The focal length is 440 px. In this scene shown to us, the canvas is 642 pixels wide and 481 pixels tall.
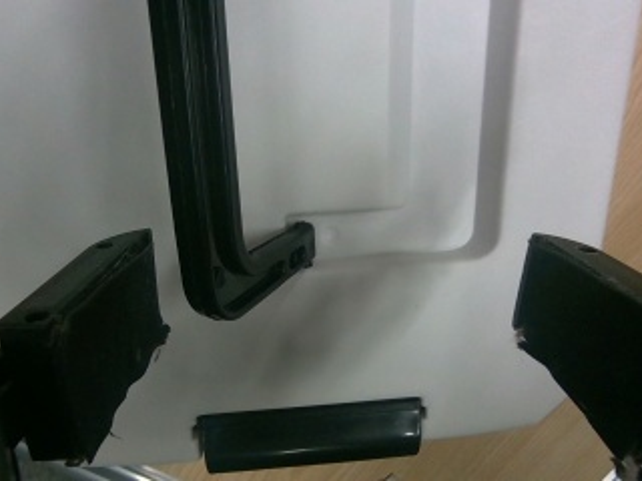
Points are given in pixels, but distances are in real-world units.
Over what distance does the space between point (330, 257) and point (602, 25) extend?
0.094 metres

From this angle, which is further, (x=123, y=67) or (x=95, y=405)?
(x=123, y=67)

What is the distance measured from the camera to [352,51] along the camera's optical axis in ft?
0.370

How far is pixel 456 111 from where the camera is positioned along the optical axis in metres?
0.121

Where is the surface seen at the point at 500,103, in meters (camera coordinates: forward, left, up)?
(0.120, -0.048, 0.037)

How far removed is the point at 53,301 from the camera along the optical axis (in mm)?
63

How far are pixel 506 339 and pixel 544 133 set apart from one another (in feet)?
0.206

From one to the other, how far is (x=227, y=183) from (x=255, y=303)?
28mm

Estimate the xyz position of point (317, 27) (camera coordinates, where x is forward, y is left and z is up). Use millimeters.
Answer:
(110, 1, 54)

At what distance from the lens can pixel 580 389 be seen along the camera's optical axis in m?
0.083

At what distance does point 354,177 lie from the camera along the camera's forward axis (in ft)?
0.399

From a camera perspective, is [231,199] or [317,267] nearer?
[231,199]

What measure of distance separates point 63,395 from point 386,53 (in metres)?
0.104

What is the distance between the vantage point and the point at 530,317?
0.096 m

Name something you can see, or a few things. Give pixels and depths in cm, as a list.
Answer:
- lid [354, 99]: 11.6 cm
- handle [199, 181]: 7.4 cm
- black clip [309, 431]: 13.7 cm

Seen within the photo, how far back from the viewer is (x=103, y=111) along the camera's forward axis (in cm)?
10.7

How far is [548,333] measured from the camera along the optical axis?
91 millimetres

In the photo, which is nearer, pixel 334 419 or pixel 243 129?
pixel 243 129
